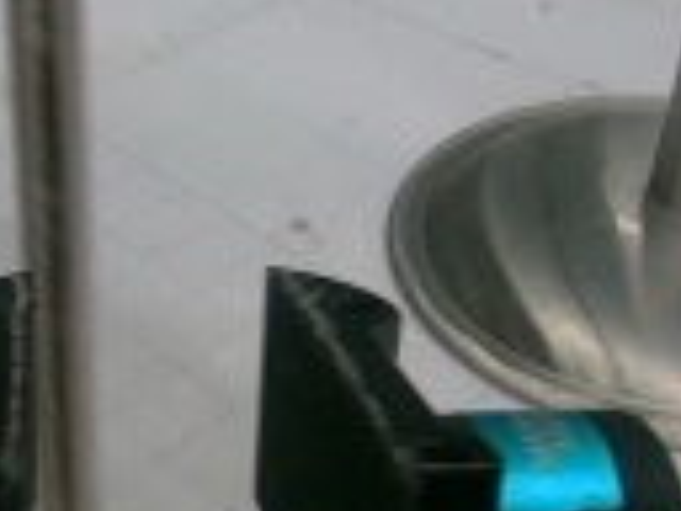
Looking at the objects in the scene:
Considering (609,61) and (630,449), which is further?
(609,61)

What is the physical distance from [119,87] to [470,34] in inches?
4.91

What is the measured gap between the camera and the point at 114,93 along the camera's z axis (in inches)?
16.06

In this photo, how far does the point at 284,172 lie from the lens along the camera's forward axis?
37.2cm

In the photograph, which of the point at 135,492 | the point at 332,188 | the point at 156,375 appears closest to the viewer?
the point at 135,492

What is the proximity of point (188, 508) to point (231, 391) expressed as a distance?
3.9 centimetres

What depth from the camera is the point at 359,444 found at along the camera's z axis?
3.37 inches

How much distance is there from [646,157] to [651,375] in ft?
0.283

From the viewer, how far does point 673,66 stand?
0.423 m

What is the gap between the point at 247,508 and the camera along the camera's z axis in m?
0.269

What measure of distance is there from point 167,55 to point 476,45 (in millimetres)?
107

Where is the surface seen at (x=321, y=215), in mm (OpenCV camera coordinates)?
(-7, -12, 355)

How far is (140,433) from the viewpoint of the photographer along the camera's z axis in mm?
283

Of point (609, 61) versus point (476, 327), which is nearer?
point (476, 327)

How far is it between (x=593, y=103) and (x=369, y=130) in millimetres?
68

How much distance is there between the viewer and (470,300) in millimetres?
322

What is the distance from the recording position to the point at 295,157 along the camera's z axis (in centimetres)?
37.9

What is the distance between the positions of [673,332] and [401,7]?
0.189 m

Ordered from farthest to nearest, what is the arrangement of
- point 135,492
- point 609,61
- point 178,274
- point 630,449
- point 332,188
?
point 609,61, point 332,188, point 178,274, point 135,492, point 630,449

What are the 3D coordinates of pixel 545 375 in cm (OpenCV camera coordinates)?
(4.8, 3.0, 30.3)

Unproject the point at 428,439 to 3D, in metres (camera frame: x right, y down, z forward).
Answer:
(0.006, 0.012, 0.081)

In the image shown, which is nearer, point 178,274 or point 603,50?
point 178,274

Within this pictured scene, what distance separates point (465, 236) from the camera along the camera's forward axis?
34.2cm
